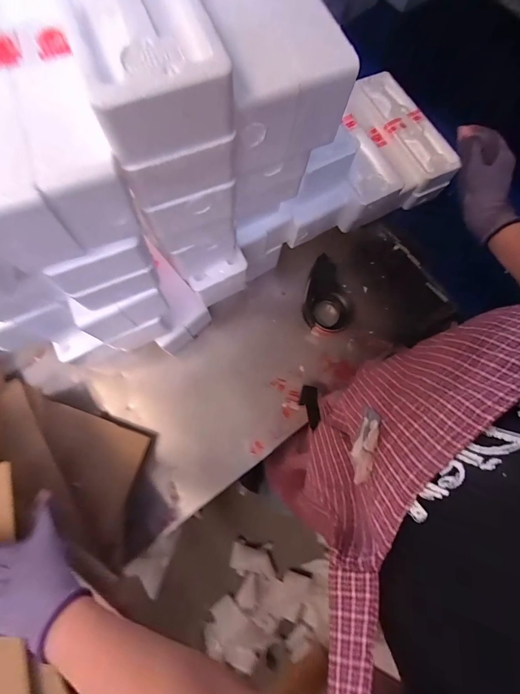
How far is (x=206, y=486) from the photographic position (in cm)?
67.2

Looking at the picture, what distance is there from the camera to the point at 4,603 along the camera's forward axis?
0.383 m

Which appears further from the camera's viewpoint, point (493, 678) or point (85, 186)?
point (493, 678)

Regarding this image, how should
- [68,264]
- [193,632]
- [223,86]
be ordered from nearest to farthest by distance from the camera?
[223,86], [68,264], [193,632]

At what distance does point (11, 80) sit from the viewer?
218 millimetres

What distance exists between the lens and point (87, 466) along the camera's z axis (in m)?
0.624

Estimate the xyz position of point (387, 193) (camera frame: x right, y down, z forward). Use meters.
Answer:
(0.220, -0.273, 0.562)

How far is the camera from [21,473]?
1.711 feet

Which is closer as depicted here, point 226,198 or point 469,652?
point 226,198

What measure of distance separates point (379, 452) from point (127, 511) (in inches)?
19.59

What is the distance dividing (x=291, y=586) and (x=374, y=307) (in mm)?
1189

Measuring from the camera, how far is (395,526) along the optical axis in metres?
0.242

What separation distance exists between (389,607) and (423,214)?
74.0cm

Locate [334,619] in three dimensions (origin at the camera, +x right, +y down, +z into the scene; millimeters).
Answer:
(44, 161, 247)

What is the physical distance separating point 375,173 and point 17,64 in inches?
21.03

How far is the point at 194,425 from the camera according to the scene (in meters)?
0.683

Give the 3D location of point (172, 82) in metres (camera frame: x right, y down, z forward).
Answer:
(-0.053, -0.162, 0.177)

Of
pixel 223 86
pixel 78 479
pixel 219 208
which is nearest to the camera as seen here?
pixel 223 86

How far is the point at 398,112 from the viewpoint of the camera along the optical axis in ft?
2.285

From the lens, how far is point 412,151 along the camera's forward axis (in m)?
0.689

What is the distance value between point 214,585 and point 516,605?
1258 mm

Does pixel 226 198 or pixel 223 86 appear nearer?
pixel 223 86

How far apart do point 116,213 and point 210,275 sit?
254 millimetres
